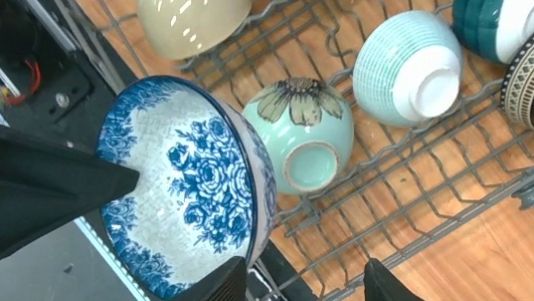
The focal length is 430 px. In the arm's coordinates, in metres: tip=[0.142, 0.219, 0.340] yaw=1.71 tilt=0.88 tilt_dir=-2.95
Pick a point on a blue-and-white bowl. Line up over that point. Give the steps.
Blue-and-white bowl: pixel (193, 220)
Spot straight below the gripper: (331, 229)
Gap right in the image: about -0.079 m
Gap up in the image: about 0.013 m
Image right, in the arm's axes = (cos(yaw), sin(yaw)) = (cos(1.71), sin(1.71)) = (-0.139, 0.990)
Image up, in the arm's axes = (-sin(yaw), cos(yaw)) = (-0.990, -0.139)
Move = gap right * image right + gap up * image up = -0.079 * (-0.139, 0.990) + 0.013 * (-0.990, -0.139) = (-0.002, -0.080) m
Goal = tip + move = (0.142, 0.219) + (-0.002, -0.080) = (0.140, 0.139) m
Distance to move = sqrt((-0.002)^2 + (-0.080)^2) = 0.080 m
Lined up before moving (within 0.02 m)? 0.080 >= 0.02, so no
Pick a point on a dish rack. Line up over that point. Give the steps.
Dish rack: pixel (431, 173)
Spot straight below the gripper: (331, 229)
Gap right in the image: about 0.109 m
Gap up in the image: about 0.063 m
Image right, in the arm's axes = (cos(yaw), sin(yaw)) = (cos(1.71), sin(1.71)) = (-0.139, 0.990)
Image up, in the arm's axes = (-sin(yaw), cos(yaw)) = (-0.990, -0.139)
Move = gap right * image right + gap up * image up = 0.109 * (-0.139, 0.990) + 0.063 * (-0.990, -0.139) = (-0.078, 0.099) m
Goal = tip + move = (0.142, 0.219) + (-0.078, 0.099) = (0.064, 0.318) m
Distance to move = sqrt((-0.078)^2 + 0.099^2) = 0.126 m
Lined up before moving (within 0.02 m)? 0.126 >= 0.02, so no
